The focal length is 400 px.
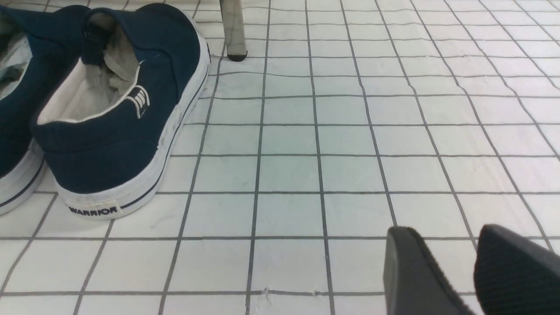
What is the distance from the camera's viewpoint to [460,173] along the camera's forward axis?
1.160ft

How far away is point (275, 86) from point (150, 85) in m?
0.163

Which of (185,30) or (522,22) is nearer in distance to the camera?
(185,30)

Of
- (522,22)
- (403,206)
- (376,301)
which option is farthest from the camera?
(522,22)

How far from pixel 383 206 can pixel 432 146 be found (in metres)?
0.095

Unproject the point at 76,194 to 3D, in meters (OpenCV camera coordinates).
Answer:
(-0.159, 0.023, 0.299)

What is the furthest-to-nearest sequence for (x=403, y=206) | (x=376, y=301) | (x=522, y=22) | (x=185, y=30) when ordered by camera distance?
(x=522, y=22)
(x=185, y=30)
(x=403, y=206)
(x=376, y=301)

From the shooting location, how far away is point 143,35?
343 millimetres

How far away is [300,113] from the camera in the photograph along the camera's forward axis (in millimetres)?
418

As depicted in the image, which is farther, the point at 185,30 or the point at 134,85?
the point at 185,30

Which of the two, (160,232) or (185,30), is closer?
(160,232)

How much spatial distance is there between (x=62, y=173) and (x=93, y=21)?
0.144 m

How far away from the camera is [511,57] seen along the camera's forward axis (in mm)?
499

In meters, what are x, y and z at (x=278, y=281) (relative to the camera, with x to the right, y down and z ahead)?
(-0.007, 0.081, 0.277)

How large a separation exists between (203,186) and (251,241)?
73 millimetres

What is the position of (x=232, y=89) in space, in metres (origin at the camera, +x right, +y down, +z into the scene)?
(-0.063, -0.086, 0.452)

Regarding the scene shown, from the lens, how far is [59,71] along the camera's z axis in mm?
367

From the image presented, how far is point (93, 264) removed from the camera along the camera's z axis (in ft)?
0.944

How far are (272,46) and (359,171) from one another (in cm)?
25.1

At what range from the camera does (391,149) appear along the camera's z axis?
0.376m

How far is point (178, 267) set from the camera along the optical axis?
286 mm

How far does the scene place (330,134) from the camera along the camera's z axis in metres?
0.393

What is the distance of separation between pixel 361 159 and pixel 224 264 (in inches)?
6.26
